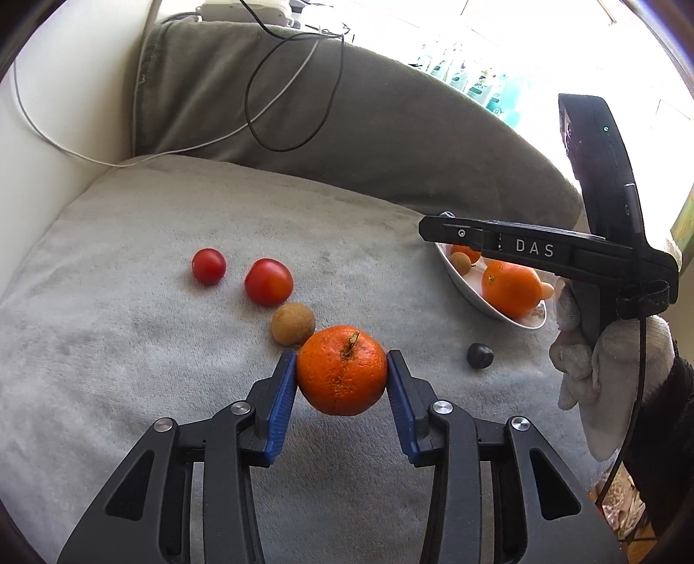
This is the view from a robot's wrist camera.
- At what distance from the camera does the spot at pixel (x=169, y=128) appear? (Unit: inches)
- It's about 10.0 inches away.
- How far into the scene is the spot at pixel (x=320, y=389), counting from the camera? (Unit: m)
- It's about 0.097 meters away.
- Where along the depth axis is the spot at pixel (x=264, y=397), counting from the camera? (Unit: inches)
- 3.2 inches from the camera.
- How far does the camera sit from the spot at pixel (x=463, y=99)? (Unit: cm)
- Roughly 26.7 centimeters from the viewpoint.
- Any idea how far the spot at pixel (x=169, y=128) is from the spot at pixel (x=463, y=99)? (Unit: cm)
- I get 39.8 centimeters.
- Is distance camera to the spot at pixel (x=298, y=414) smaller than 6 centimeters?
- no
